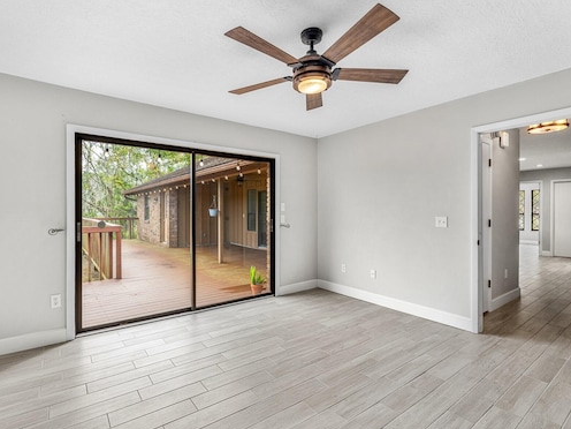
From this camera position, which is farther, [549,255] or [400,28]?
[549,255]

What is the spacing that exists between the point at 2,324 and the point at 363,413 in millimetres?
3189

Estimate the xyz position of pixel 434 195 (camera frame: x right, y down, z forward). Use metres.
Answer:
(1.78, -0.23, 3.75)

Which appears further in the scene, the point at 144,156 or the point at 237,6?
the point at 144,156

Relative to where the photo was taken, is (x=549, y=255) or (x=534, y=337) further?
(x=549, y=255)

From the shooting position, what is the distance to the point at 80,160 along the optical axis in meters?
3.16

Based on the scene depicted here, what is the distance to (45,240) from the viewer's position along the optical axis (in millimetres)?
2914

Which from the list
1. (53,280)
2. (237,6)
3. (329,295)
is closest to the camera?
(237,6)

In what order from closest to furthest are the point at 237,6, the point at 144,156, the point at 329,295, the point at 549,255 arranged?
the point at 237,6, the point at 144,156, the point at 329,295, the point at 549,255

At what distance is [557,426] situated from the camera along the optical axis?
6.31 ft

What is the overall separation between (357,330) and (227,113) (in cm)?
302

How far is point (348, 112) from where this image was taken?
3.91 metres

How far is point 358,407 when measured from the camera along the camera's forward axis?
6.76ft

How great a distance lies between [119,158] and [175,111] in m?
0.88

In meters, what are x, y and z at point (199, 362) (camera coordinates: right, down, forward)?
(-0.75, 1.29, 2.63)

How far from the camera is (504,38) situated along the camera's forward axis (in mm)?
2307

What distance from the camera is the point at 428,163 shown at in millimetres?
3795

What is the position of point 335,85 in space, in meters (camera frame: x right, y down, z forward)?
(0.50, -1.28, 3.10)

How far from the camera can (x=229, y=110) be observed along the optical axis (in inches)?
148

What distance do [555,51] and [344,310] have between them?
10.7 feet

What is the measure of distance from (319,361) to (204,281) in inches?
111

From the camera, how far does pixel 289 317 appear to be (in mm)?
3763

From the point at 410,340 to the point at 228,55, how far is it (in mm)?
3155
